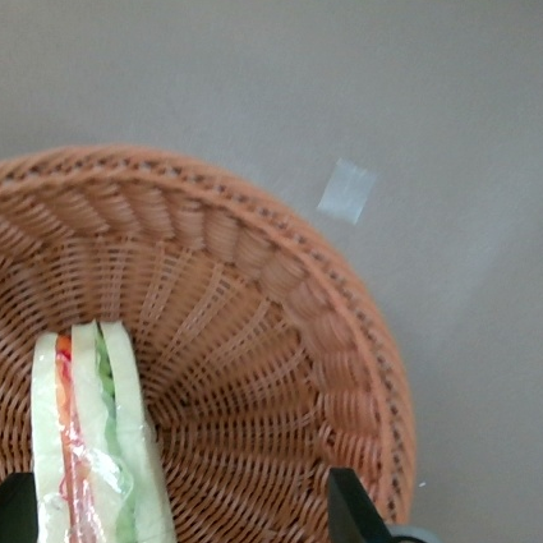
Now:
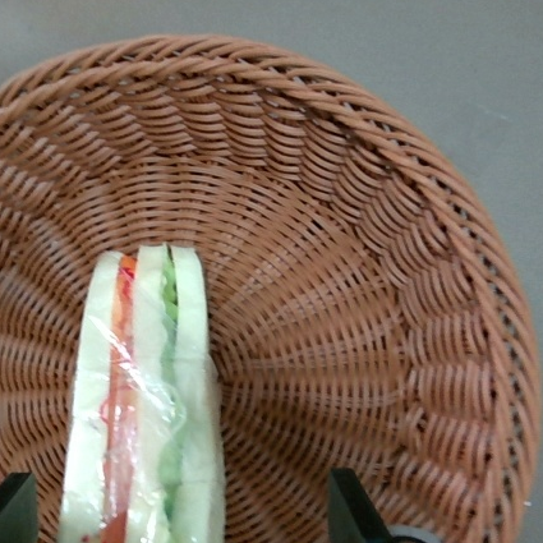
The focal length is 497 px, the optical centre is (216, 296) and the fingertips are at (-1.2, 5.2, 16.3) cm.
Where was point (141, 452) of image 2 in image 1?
[100, 522]
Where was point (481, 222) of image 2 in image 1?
[354, 283]
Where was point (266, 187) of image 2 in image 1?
[176, 256]
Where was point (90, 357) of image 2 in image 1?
[43, 441]
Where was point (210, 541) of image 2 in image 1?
out of view
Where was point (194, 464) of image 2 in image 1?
[145, 523]
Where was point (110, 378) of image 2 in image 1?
[64, 459]
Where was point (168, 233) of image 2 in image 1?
[95, 308]
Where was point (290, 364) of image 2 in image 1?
[217, 407]
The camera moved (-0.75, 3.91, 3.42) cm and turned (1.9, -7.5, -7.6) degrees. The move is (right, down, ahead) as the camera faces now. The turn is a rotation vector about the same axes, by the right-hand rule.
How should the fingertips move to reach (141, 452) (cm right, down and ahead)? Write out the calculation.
Match in image 1: (100, 522)
Lens distortion: small
With the camera's turn undone = (100, 522) rotated by (-1.9, 7.5, 7.6) degrees = (136, 523)
Parallax in y = 523 - 452 = 71 px
Pixels from centre = 523 - 296 = 227 px
Depth = (focal length * move down - pixels from centre * move ahead) / parallax = (497 * 3.91 - 227 * 3.42) / 71 = (1943.27 - 776.34) / 71 = 1166.93 / 71 = 16.4 cm
Right of the camera = (x - centre x) * depth / focal length = (141 - 216) * 16.4 / 497 = -2.5 cm
Down from the camera = (y - centre y) * depth / focal length = (452 - 296) * 16.4 / 497 = 5.1 cm
From the fingertips = (right, down, depth) - fingertips = (-2.5, 5.1, 16.4) - (-1.2, 5.2, 16.3) = (-1.3, -0.1, 0.1) cm
Is that point where the fingertips would close? yes
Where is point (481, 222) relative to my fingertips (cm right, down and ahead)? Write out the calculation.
Match in image 1: (354, 283)
Lens distortion: small
With the camera's turn undone = (354, 283) rotated by (-1.9, 7.5, 7.6) degrees = (426, 323)
Parallax in y = 323 - 222 = 101 px
Pixels from centre = 323 - 296 = 27 px
Depth = (focal length * move down - pixels from centre * move ahead) / parallax = (497 * 3.91 - 27 * 3.42) / 101 = (1943.27 - 92.34) / 101 = 1850.93 / 101 = 18.3 cm
Right of the camera = (x - centre x) * depth / focal length = (481 - 216) * 18.3 / 497 = 9.8 cm
Down from the camera = (y - centre y) * depth / focal length = (222 - 296) * 18.3 / 497 = -2.7 cm
From the fingertips = (right, down, depth) - fingertips = (9.8, -2.7, 18.3) - (-1.2, 5.2, 16.3) = (11.0, -7.9, 2.0) cm
Is that point where the fingertips would close? no
